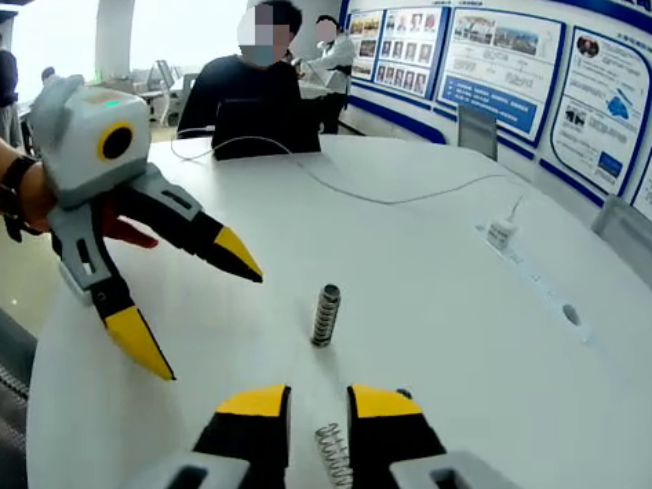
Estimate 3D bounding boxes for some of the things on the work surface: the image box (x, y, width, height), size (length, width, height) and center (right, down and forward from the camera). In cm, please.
metal spring: [312, 284, 28, 63], [1.4, 0.9, 5.8], [-0.1, 5.5, 20.5] cm

